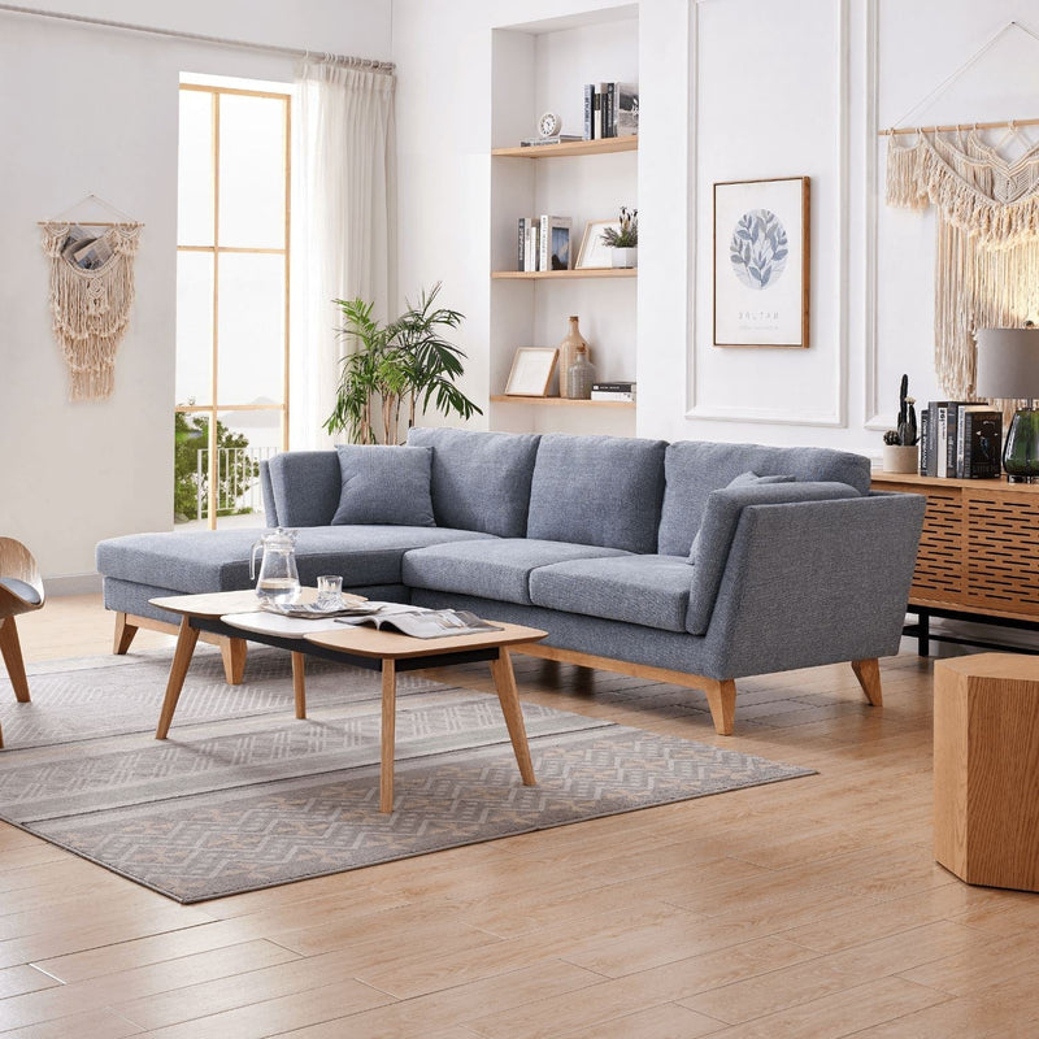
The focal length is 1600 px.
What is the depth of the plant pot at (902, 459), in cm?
610.2
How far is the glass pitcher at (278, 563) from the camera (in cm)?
453.5
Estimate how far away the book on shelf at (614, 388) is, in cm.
775.4
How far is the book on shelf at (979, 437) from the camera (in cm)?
583.6
